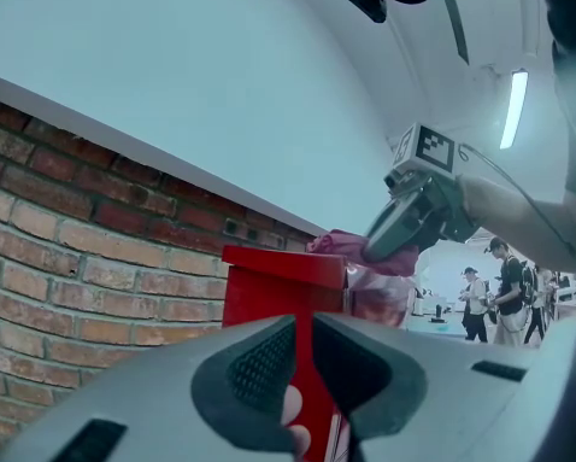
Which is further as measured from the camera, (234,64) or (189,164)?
(234,64)

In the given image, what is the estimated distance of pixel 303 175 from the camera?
540 mm

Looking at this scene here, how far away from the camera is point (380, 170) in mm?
1314

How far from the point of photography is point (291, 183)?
49.5 centimetres

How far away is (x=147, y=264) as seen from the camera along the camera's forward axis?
0.347 m

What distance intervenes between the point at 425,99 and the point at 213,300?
2641mm

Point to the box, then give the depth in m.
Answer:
(280,300), 0.169 m

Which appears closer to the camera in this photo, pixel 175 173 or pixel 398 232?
pixel 398 232

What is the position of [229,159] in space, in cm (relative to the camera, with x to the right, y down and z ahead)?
(-12.5, -14.9, 35.8)

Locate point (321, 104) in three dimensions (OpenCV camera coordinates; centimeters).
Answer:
(14.0, -56.4, 69.0)

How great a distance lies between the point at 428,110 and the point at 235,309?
270.1cm

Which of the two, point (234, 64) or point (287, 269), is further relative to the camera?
point (234, 64)

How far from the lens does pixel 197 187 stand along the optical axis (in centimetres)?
44.3

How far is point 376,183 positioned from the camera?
1.160 m

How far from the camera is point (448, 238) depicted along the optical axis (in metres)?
0.187

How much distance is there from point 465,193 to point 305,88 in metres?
0.710

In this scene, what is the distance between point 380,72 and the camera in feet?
4.350

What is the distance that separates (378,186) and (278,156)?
1.026 metres
